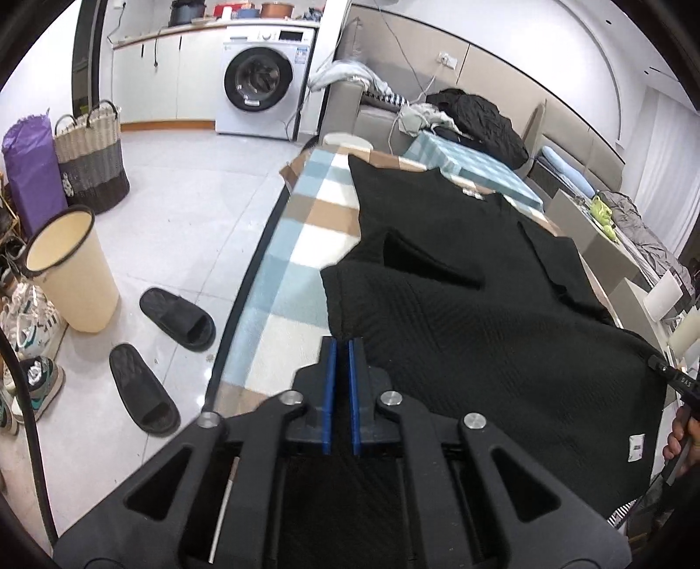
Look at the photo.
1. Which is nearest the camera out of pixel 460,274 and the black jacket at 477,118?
Pixel 460,274
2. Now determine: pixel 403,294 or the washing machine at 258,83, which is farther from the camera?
The washing machine at 258,83
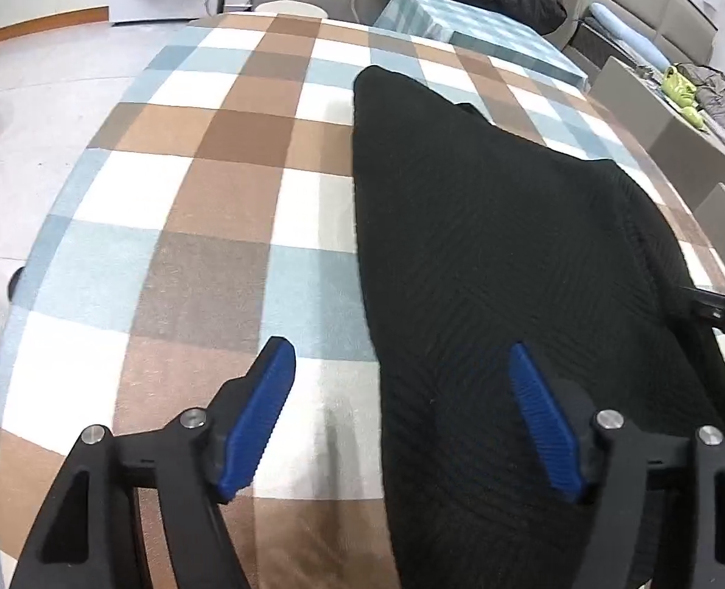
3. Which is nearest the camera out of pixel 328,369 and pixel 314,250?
Pixel 328,369
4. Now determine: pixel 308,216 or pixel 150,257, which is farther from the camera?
Pixel 308,216
